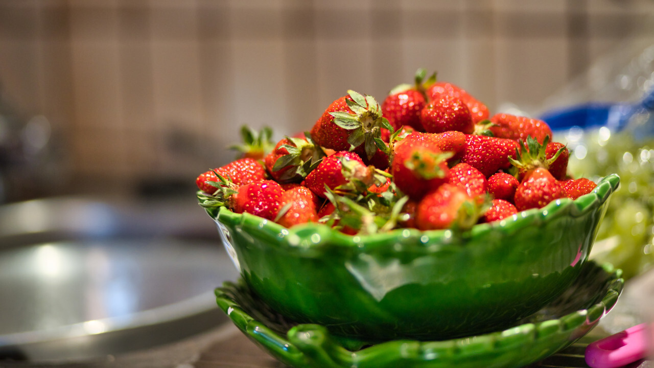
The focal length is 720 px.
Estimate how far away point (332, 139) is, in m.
0.375
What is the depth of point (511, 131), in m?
0.405
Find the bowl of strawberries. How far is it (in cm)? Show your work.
Position in the image: (409, 216)
Edges: (212, 216), (602, 213)
Size in the image = √((602 - 212)² + (216 - 213)²) = 390 px
True size ≈ 17.9 cm
Depth = focal length × true size / size in the image = 720 × 17.9 / 390 = 33.0 cm
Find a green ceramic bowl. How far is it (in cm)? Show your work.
Position in the image: (417, 270)
Edges: (247, 279), (586, 256)
Size in the image = √((586 - 247)² + (279 - 256)²) = 340 px
True size ≈ 15.1 cm
Depth = focal length × true size / size in the image = 720 × 15.1 / 340 = 32.0 cm
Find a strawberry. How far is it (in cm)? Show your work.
Position in the image: (350, 124)
Edges: (310, 134), (384, 118)
Size in the image = √((384 - 310)² + (134 - 118)²) = 76 px
True size ≈ 3.8 cm
Depth = focal length × true size / size in the image = 720 × 3.8 / 76 = 36.0 cm
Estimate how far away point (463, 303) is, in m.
0.319
